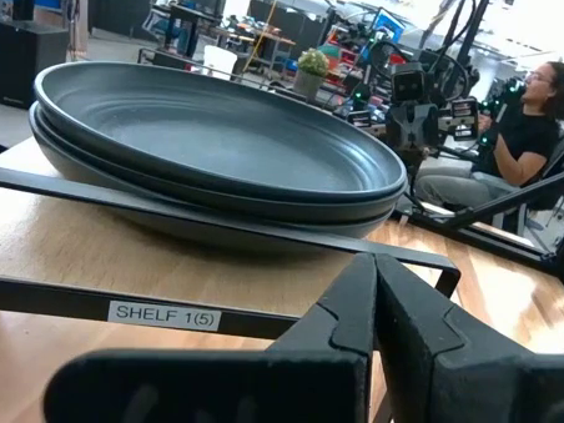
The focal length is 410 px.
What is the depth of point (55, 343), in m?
0.29
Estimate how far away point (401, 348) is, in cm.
7.6
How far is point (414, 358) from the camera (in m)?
0.07
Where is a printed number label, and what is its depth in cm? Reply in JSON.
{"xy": [145, 315], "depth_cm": 14.1}
